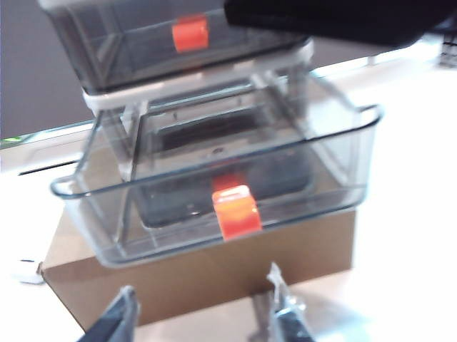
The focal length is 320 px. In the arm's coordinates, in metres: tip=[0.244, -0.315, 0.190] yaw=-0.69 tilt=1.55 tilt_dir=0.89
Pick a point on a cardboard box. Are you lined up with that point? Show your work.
Cardboard box: pixel (184, 283)
Going straight down, the gripper lands: below the image
Error right in the image ≈ -0.050 m
Error up in the image ≈ 0.114 m
Image right, in the arm's axes = (cos(yaw), sin(yaw)) = (cos(-0.69), sin(-0.69)) = (0.771, -0.637)
Image up, in the arm's axes = (-sin(yaw), cos(yaw)) = (0.637, 0.771)
Move = error right * image right + error up * image up = -0.050 * (0.771, -0.637) + 0.114 * (0.637, 0.771) = (0.034, 0.120) m
Target = tip + move = (0.244, -0.315) + (0.034, 0.120) = (0.278, -0.195) m
Length of the move = sqrt(0.034^2 + 0.120^2) = 0.125 m
Lined up (within 0.02 m)? 0.125 >= 0.02, so no
